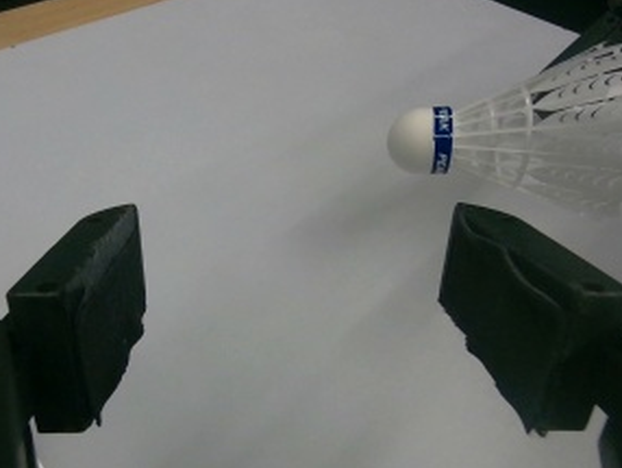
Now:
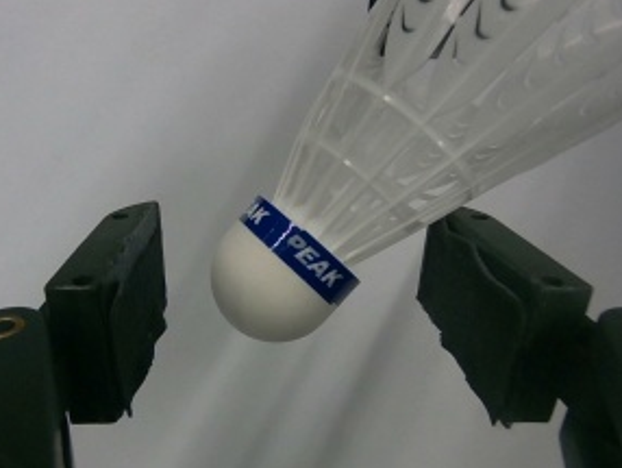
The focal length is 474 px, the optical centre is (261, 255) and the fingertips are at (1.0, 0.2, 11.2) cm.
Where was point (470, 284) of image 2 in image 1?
[501, 288]
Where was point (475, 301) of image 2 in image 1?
[506, 306]
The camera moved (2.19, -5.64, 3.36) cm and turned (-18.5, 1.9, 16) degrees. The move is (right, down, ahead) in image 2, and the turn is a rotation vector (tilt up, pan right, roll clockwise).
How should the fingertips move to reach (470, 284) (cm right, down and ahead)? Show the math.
Same point in image 1: (501, 288)
Lens distortion: small
With the camera's turn undone = (501, 288) rotated by (18.5, -1.9, -16) degrees = (472, 66)
Shift in y = 66 - 284 = -218 px
Pixels from centre = 66 - 255 = -189 px
Depth = (focal length * move down - pixels from centre * move ahead) / shift = (474 * (-5.64) - (-189) * 3.36) / (-218) = (-2673.36 - (-635.04)) / (-218) = -2038.32 / (-218) = 9.4 cm
Right of the camera = (x - centre x) * depth / focal length = (470 - 261) * 9.4 / 474 = 4.1 cm
Down from the camera = (y - centre y) * depth / focal length = (284 - 255) * 9.4 / 474 = 0.6 cm
Offset = (right, down, depth) - fingertips = (4.1, 0.6, 9.4) - (1.0, 0.2, 11.2) = (3.1, 0.4, -1.8) cm
Between the fingers? maybe
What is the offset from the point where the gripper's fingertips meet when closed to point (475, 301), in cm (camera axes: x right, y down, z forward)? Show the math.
Same point in image 1: (506, 306)
Lens distortion: small
With the camera's turn undone = (506, 306) rotated by (18.5, -1.9, -16) degrees = (479, 83)
Shift in y = 83 - 301 = -218 px
Pixels from centre = 83 - 255 = -172 px
Depth = (focal length * move down - pixels from centre * move ahead) / shift = (474 * (-5.64) - (-172) * 3.36) / (-218) = (-2673.36 - (-577.92)) / (-218) = -2095.44 / (-218) = 9.6 cm
Right of the camera = (x - centre x) * depth / focal length = (475 - 261) * 9.6 / 474 = 4.3 cm
Down from the camera = (y - centre y) * depth / focal length = (301 - 255) * 9.6 / 474 = 0.9 cm
Offset = (right, down, depth) - fingertips = (4.3, 0.9, 9.6) - (1.0, 0.2, 11.2) = (3.3, 0.7, -1.6) cm
Between the fingers? maybe
